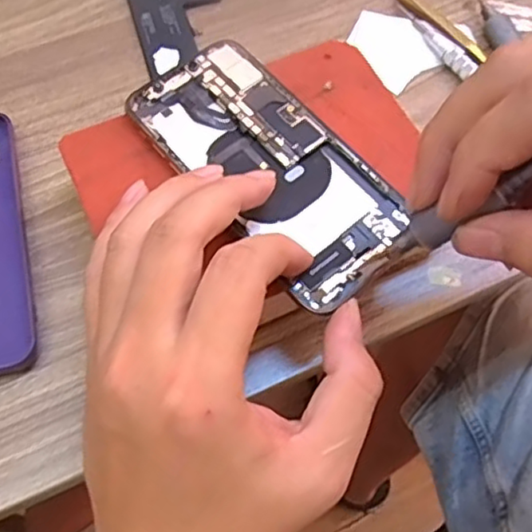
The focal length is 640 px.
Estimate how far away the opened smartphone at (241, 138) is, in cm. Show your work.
Opposite edges: (169, 70), (364, 285)
Actual size across the line of sight ≈ 13.4 cm
Size in the image = √((364 - 169)² + (285 - 70)²) = 290 px
Depth = focal length × actual size / size in the image = 640 × 13.4 / 290 = 29.6 cm
